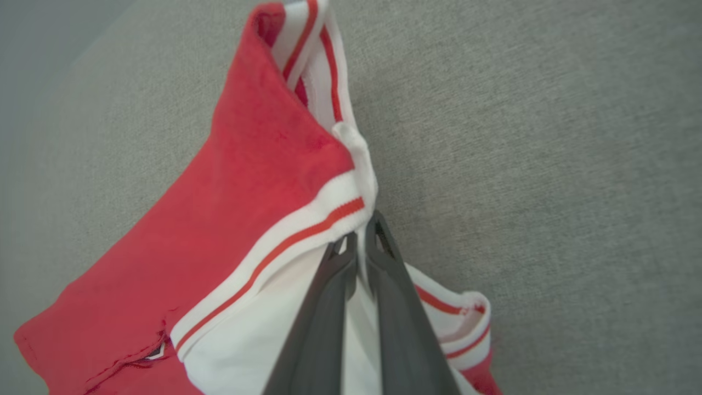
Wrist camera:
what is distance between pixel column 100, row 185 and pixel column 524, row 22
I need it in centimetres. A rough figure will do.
Approx. 27 cm
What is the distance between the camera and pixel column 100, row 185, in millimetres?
Approx. 188 mm
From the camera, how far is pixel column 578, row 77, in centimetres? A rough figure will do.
Approx. 10 cm
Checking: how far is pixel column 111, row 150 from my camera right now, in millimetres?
Approx. 185 mm
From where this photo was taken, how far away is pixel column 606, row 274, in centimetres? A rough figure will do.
Approx. 10 cm
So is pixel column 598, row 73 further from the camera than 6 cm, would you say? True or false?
True
